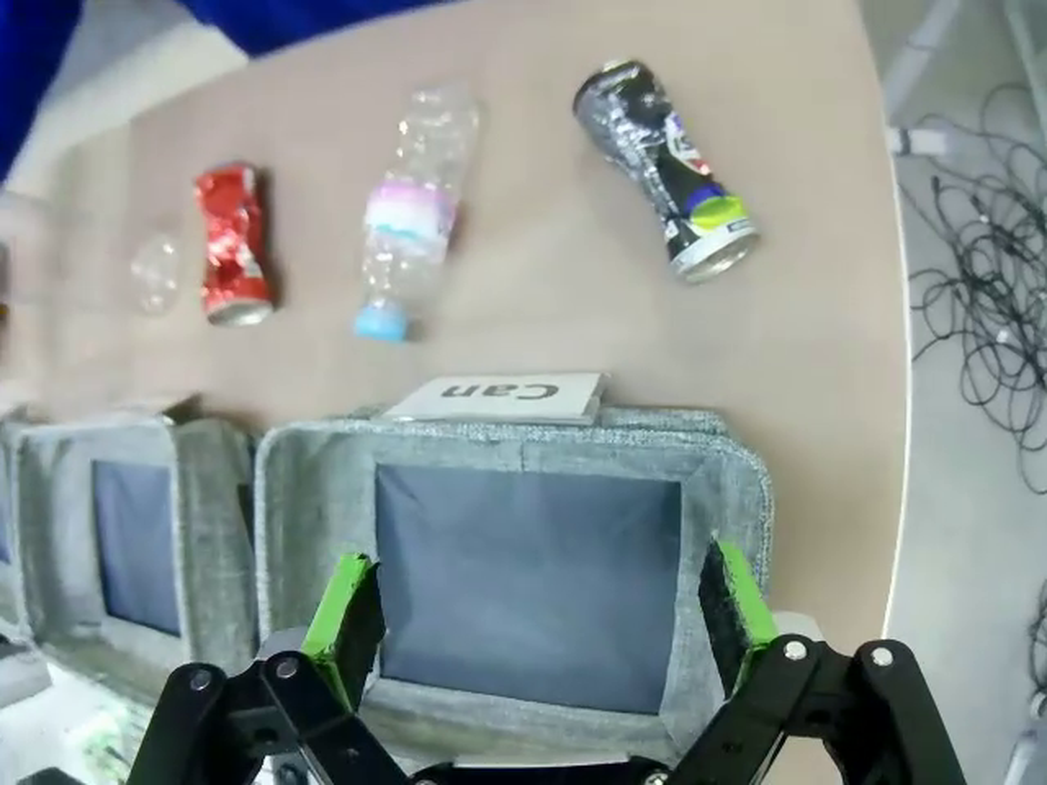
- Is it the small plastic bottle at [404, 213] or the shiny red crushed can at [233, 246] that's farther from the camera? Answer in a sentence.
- Of the small plastic bottle at [404, 213] and the shiny red crushed can at [233, 246], the more distant from the viewpoint is the shiny red crushed can.
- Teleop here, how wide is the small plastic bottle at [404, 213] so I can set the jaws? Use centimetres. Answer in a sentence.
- The small plastic bottle at [404, 213] has a width of 5.6 centimetres.
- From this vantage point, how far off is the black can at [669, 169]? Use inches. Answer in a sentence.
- The range from the camera to the black can at [669, 169] is 12.0 inches.
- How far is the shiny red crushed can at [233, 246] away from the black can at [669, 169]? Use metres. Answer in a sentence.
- The shiny red crushed can at [233, 246] and the black can at [669, 169] sit about 0.311 metres from each other.
